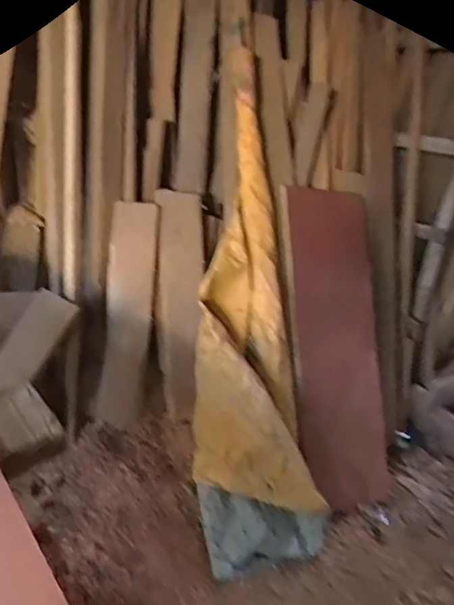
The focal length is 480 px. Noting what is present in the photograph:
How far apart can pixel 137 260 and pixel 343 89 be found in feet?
4.318

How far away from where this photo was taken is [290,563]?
152.7 cm

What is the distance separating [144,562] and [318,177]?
162.0 cm

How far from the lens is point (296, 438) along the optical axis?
1692mm

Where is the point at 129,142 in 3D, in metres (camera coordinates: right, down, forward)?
(-0.360, -0.591, 1.776)

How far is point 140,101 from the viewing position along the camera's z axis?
1.923 m

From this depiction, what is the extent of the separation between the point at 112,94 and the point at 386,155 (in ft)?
4.093

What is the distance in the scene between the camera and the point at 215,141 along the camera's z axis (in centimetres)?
198.1

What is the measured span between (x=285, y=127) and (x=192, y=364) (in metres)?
1.076

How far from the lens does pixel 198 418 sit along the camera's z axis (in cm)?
162.8

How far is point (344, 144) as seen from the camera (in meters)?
2.184

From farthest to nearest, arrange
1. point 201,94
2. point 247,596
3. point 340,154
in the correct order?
point 340,154 > point 201,94 > point 247,596

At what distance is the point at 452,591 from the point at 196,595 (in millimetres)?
856

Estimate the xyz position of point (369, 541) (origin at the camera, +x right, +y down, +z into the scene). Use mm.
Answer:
(496, 836, 1683)

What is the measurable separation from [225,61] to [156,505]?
1654 mm

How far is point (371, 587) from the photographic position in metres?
1.536

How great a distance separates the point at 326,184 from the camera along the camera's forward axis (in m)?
2.120

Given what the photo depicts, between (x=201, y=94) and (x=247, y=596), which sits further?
(x=201, y=94)

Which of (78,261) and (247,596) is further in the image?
(78,261)

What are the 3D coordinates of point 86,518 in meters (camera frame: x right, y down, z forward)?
(-0.439, 0.672, 1.501)

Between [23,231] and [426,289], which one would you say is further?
[426,289]

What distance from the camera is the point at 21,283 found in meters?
1.748

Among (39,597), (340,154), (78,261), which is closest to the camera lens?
(39,597)
